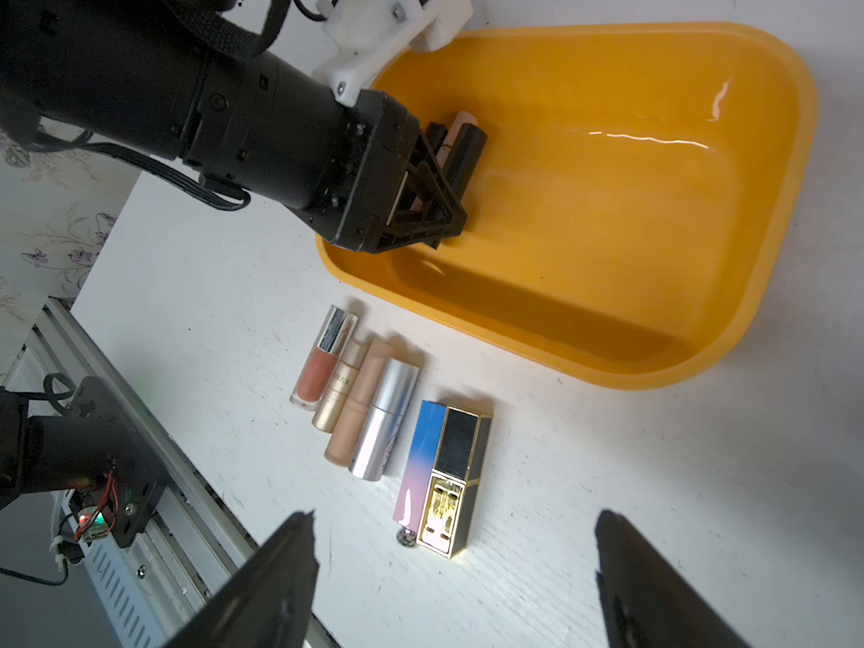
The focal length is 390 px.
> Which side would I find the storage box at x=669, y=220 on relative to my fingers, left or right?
From what I can see, right.
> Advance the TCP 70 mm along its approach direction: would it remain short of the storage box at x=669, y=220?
Yes
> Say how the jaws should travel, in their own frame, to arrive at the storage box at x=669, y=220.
Move 126 mm to the right, 33 mm up and 160 mm forward.
